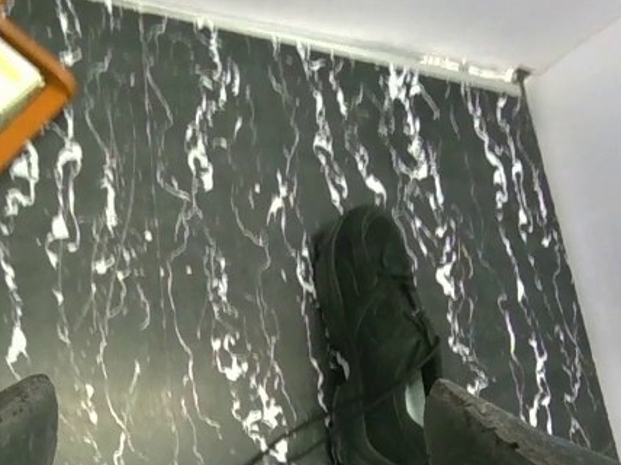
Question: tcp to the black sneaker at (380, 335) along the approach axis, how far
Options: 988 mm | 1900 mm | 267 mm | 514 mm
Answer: 267 mm

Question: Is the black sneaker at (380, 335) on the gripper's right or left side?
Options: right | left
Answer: right

